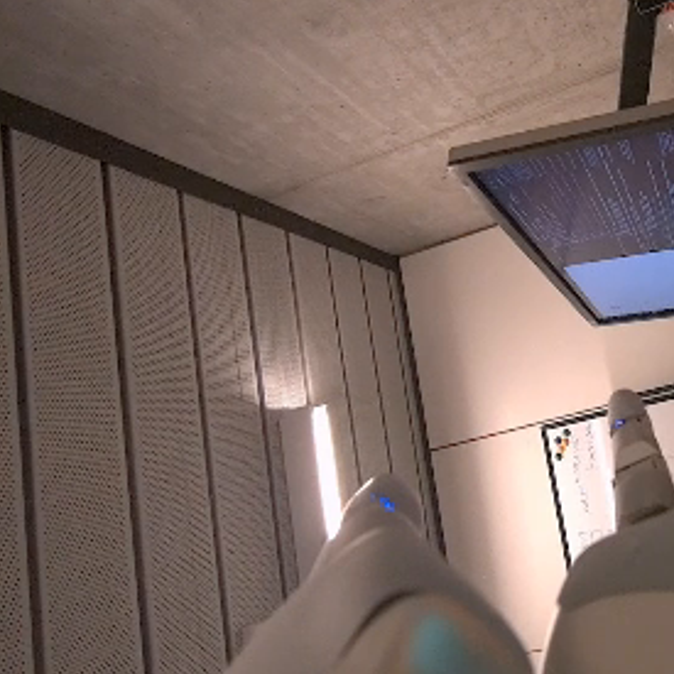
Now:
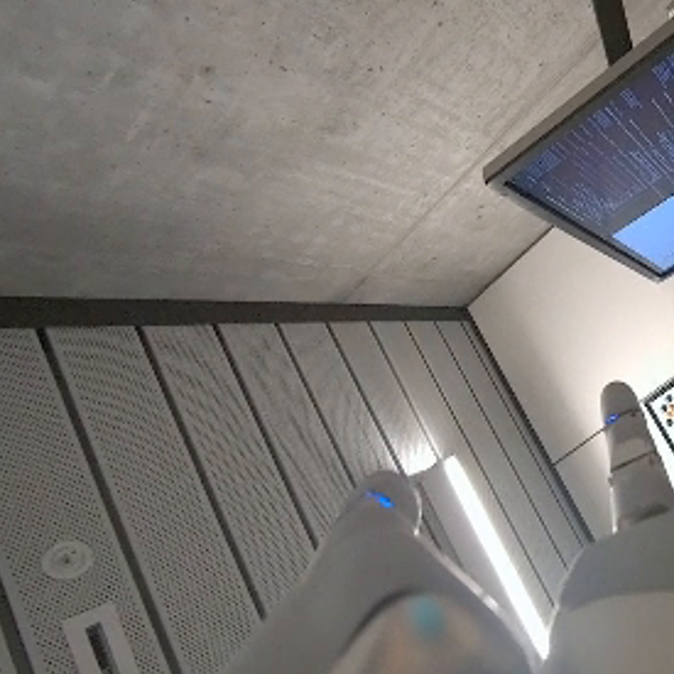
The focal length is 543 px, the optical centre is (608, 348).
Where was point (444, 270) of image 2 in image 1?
[389, 213]
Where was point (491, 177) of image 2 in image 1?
[457, 161]
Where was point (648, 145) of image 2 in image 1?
[627, 200]
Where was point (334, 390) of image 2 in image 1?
[219, 288]
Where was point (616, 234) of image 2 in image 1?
[568, 267]
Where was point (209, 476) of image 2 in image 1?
[26, 326]
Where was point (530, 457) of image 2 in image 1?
[409, 435]
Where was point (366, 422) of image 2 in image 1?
[242, 335]
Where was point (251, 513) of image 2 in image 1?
[62, 385]
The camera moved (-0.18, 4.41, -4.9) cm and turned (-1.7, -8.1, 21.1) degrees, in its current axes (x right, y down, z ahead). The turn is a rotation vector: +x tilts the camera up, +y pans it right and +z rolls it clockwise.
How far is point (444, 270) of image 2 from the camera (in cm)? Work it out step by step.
Match in image 1: (389, 213)
Lens distortion: small, but non-square pixels can throw off triangulation
Depth ≈ 235.9 cm
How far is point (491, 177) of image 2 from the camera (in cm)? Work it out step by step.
Match in image 1: (457, 161)
Lens distortion: small, but non-square pixels can throw off triangulation
Depth ≈ 70.5 cm
